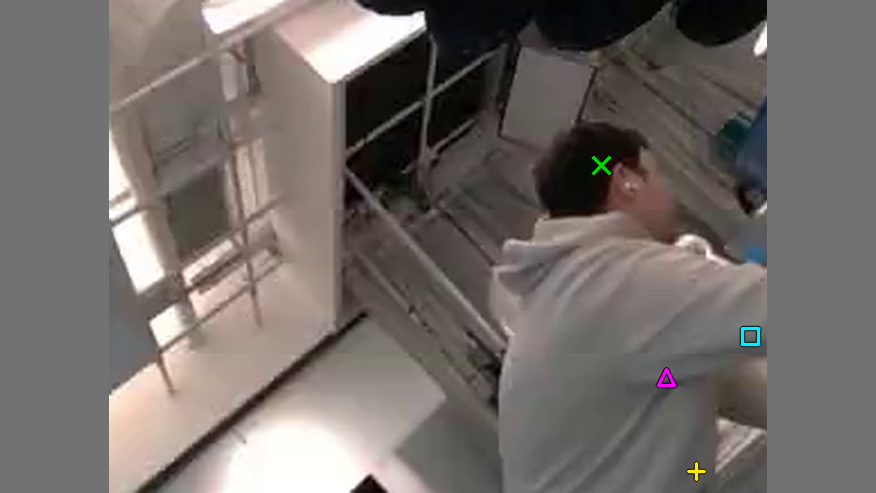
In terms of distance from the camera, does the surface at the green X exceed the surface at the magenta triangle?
Yes.
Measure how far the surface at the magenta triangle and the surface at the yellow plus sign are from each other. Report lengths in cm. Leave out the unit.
14.9
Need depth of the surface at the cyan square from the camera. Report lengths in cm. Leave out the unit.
93.0
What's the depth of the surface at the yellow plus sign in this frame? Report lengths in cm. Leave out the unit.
106.0
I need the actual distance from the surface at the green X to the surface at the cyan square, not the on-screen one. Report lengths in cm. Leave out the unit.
31.0
